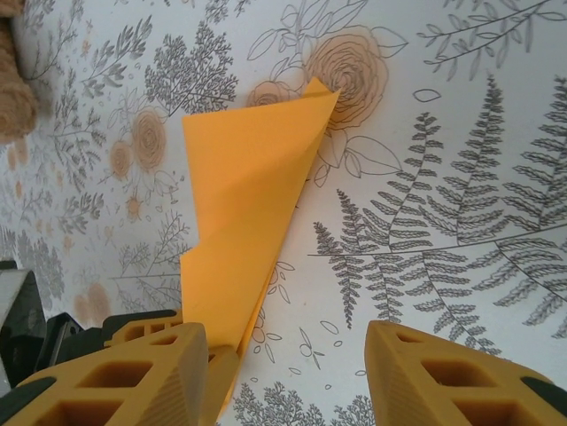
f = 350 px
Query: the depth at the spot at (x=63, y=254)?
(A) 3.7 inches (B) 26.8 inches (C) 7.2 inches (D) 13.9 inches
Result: D
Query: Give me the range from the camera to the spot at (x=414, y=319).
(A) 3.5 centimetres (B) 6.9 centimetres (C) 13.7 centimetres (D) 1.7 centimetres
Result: C
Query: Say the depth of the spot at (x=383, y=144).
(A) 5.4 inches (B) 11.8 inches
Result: A
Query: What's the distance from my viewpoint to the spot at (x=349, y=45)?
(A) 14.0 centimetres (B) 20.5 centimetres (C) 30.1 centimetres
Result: A
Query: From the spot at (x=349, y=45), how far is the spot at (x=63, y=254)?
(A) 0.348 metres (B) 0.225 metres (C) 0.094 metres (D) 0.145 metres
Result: A
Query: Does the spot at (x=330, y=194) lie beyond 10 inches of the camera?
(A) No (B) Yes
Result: A
